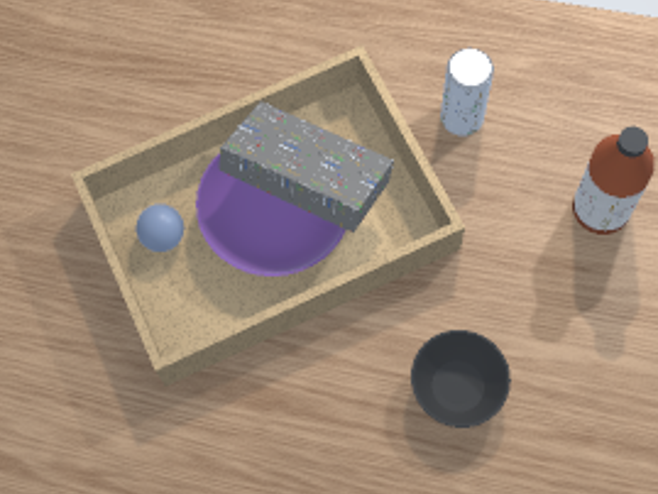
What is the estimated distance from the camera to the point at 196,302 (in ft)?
4.89

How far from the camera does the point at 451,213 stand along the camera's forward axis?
1.44 metres

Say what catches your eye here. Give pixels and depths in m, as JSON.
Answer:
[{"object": "bowl", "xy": [461, 377], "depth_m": 1.454}, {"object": "bottle", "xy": [615, 182], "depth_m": 1.375}, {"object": "ball", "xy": [160, 228], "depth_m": 1.466}, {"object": "box", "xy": [306, 165], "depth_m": 1.425}]

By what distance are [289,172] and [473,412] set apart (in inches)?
13.21

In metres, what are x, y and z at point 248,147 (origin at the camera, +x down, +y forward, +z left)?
(-0.112, 1.431, 0.092)

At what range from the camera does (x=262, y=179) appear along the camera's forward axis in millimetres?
1430

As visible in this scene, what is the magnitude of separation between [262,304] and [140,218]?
175 mm

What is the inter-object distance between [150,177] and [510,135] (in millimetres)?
442

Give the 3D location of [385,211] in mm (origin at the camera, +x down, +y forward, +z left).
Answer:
(-43, 1523, -67)

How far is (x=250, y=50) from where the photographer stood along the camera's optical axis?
5.263ft

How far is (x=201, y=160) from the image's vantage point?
1.55 metres

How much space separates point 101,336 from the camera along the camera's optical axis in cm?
148.4

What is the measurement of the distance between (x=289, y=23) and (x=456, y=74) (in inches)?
11.02

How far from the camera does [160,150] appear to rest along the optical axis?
4.916ft

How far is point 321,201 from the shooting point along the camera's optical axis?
1408mm
